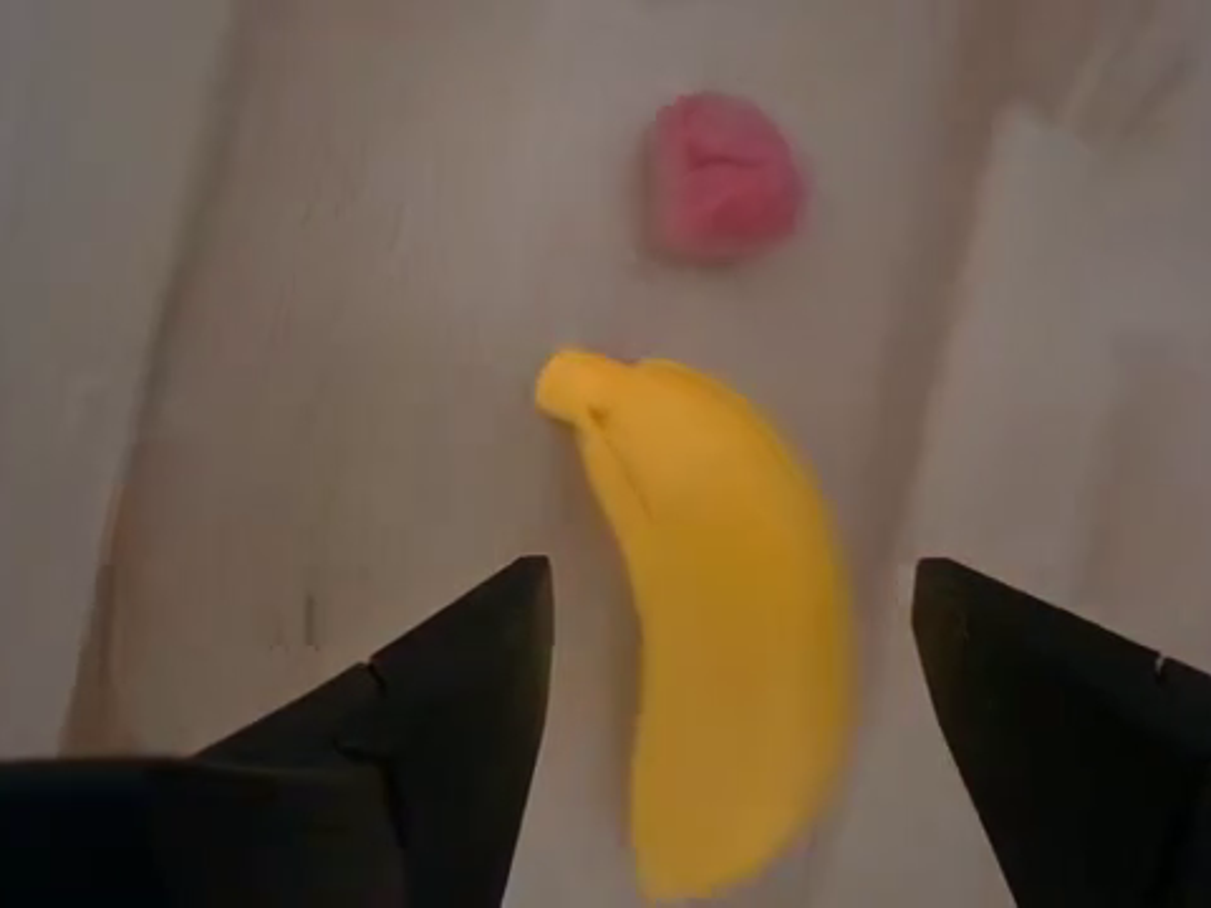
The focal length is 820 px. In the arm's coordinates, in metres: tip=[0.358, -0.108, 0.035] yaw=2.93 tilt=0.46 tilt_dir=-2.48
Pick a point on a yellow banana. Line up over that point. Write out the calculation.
Yellow banana: pixel (717, 606)
Spot straight below the gripper: (680, 579)
Gap right in the image ≈ 0.006 m
Gap up in the image ≈ -0.004 m
Image right, in the arm's axes = (cos(yaw), sin(yaw)) = (cos(2.93), sin(2.93)) = (-0.978, 0.210)
Image up, in the arm's axes = (-sin(yaw), cos(yaw)) = (-0.210, -0.978)
Move = gap right · image right + gap up · image up = 0.006 · (-0.978, 0.210) + (-0.004) · (-0.210, -0.978) = (-0.005, 0.005) m
Goal = tip + move = (0.358, -0.108) + (-0.005, 0.005) = (0.353, -0.103) m
Distance to move = √((-0.005)² + 0.005²) = 0.007 m
Already lined up (within 0.02 m)? 0.007 < 0.02, so yes
